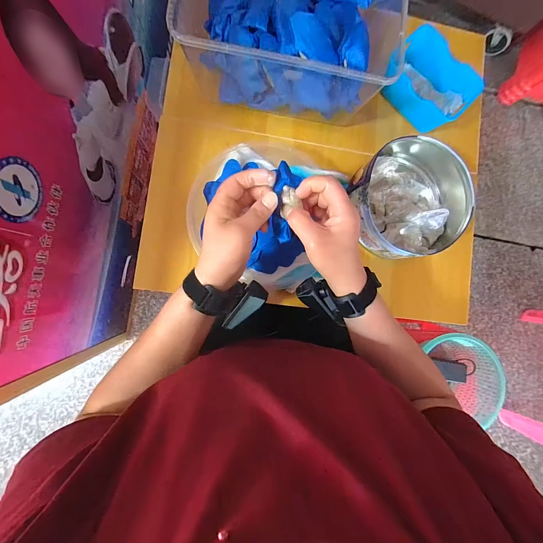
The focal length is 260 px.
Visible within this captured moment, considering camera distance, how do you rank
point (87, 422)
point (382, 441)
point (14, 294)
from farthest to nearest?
1. point (14, 294)
2. point (87, 422)
3. point (382, 441)

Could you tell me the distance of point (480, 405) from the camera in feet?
2.162

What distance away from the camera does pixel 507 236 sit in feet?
3.419

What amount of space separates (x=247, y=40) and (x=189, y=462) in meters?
0.521

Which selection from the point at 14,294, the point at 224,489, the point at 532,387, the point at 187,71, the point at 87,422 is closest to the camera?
the point at 224,489

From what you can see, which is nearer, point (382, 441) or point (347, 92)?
point (382, 441)

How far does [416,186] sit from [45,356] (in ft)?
2.420

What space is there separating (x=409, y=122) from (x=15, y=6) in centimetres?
59.5

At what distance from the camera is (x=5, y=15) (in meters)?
0.318

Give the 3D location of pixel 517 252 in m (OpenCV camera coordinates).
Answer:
(0.939, -0.073, 1.010)

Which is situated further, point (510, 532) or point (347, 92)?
point (347, 92)

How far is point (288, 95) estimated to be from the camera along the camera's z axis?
1.370 feet

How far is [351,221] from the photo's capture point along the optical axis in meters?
0.290

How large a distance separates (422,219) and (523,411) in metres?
1.063

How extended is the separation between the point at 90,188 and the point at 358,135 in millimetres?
537

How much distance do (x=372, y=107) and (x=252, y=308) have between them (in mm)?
435

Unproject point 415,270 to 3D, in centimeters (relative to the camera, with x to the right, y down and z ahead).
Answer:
(26.7, -0.2, 48.9)

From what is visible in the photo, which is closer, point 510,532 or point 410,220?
point 510,532

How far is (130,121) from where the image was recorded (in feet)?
2.131

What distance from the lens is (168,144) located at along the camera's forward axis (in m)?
0.438

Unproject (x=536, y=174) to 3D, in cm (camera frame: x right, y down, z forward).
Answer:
(104.0, -38.3, 104.1)

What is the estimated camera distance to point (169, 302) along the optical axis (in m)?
0.312

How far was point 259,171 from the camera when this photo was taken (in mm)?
294
